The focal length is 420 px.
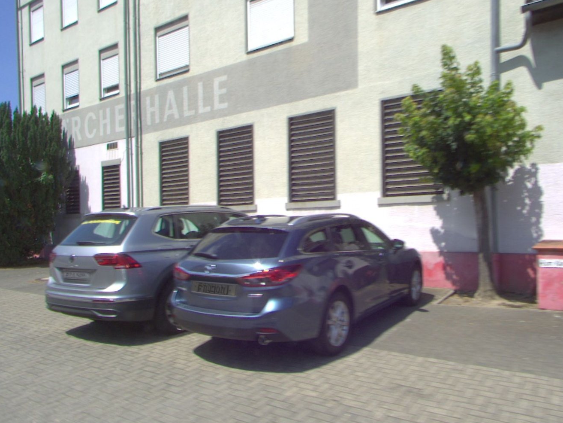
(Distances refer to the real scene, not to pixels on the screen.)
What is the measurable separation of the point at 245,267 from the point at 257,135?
743cm

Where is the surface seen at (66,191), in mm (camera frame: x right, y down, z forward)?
(-7822, -685, 15804)

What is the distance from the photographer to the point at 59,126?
15731mm

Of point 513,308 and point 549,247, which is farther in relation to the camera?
point 513,308

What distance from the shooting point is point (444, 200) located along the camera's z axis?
26.9ft

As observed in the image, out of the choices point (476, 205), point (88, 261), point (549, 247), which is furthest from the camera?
point (476, 205)

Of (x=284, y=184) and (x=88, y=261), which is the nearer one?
(x=88, y=261)

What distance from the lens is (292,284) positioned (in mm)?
3905

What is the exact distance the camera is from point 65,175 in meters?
15.3

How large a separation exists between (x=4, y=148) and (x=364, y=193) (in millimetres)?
11466

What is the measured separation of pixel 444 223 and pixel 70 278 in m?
6.58

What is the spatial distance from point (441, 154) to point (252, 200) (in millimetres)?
5895

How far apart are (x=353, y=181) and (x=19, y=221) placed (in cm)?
1166

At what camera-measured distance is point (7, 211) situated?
14.0m

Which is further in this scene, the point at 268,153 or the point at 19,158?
the point at 19,158

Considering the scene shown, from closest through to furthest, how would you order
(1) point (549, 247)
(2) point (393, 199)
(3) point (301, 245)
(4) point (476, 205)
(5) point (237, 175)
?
(3) point (301, 245) → (1) point (549, 247) → (4) point (476, 205) → (2) point (393, 199) → (5) point (237, 175)

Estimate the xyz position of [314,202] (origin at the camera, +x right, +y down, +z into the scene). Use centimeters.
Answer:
(82, -21, 1013)

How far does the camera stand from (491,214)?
281 inches

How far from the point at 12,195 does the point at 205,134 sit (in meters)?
7.12

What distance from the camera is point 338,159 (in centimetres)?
963

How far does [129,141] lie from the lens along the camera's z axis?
13945 mm

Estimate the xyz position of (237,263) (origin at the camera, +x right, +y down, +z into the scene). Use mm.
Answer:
(-415, 483, 4046)

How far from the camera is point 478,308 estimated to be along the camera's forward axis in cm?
635
